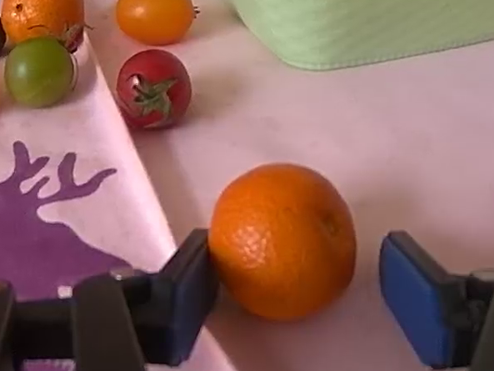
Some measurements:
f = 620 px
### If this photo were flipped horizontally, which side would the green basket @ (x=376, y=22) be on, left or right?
left

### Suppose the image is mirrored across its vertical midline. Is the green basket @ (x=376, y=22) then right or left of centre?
left

